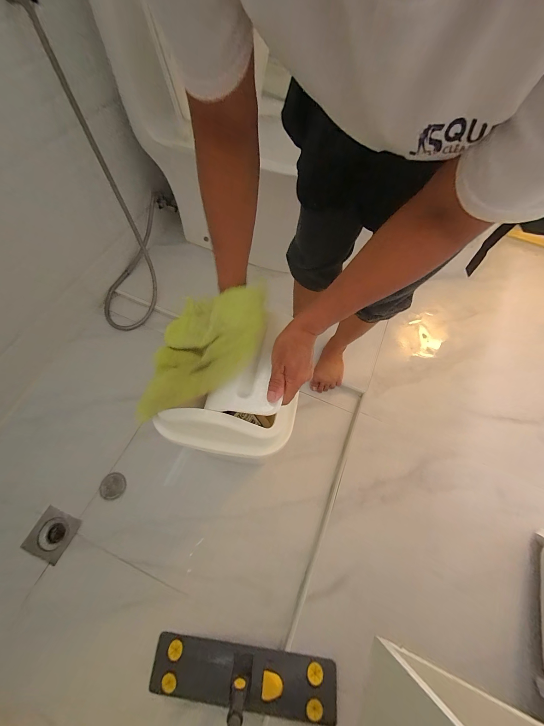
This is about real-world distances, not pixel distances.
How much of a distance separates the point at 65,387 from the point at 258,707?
99.1cm

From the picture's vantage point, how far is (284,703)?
543 millimetres

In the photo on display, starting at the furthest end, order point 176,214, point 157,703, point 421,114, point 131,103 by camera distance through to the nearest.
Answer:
point 176,214
point 131,103
point 157,703
point 421,114

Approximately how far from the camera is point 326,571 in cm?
67.5

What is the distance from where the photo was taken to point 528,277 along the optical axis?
111.2cm

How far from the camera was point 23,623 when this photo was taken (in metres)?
0.597

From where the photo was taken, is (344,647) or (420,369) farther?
(420,369)

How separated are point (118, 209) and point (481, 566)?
4.713 ft

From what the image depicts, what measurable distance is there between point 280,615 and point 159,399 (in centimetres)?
60.6

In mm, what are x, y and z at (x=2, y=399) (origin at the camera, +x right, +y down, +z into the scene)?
(-764, 103, 776)

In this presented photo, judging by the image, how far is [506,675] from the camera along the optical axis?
1.859 feet

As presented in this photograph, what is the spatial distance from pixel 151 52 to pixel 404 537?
1.278 m

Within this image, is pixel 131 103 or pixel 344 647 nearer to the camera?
pixel 344 647

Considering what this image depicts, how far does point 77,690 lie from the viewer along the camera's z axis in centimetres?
55.8

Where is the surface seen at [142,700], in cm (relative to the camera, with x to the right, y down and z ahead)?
(-26.6, 69.1, 56.1)

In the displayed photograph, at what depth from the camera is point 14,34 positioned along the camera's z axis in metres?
0.535

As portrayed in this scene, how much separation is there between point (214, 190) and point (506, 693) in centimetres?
105.6

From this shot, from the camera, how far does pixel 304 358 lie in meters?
0.348

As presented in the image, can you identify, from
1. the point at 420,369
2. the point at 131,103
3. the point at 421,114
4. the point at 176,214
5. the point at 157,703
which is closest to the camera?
the point at 421,114

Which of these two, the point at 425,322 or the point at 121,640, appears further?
the point at 425,322

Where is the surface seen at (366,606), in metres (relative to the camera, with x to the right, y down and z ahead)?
(0.225, 0.580, 0.652)

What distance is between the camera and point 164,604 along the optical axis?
65.7 cm

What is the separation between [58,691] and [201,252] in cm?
135.5
